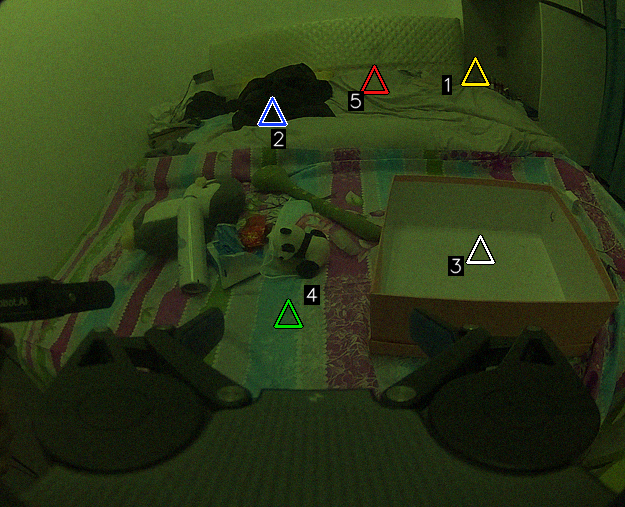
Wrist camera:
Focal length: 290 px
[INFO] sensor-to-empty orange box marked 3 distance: 486 millimetres
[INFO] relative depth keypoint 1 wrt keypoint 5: 518 millimetres
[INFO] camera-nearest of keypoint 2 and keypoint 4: Keypoint 4
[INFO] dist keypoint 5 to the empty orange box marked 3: 943 millimetres
